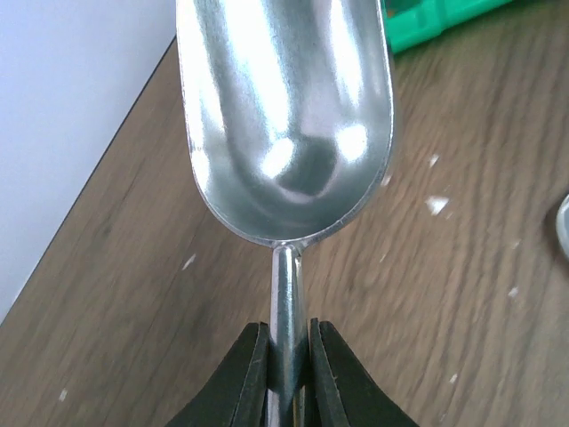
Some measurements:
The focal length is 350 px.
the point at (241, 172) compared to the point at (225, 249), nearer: The point at (241, 172)
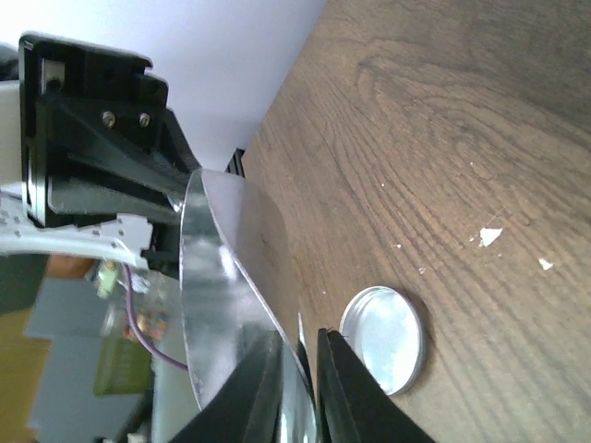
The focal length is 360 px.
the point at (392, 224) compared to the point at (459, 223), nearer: The point at (459, 223)
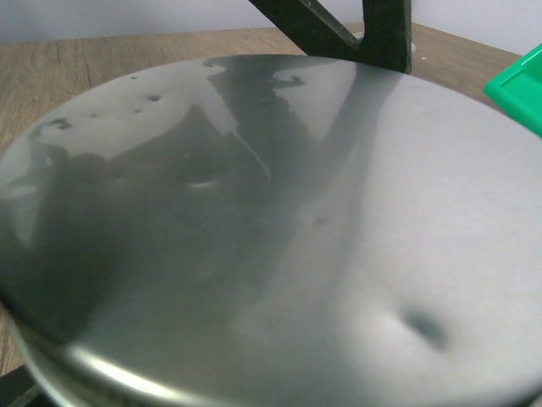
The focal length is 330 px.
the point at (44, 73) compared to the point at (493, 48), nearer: The point at (44, 73)
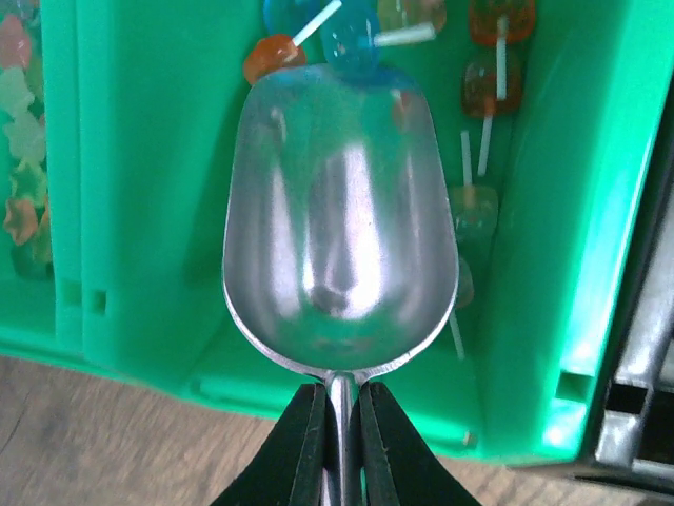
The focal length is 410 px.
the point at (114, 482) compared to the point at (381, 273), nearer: The point at (381, 273)
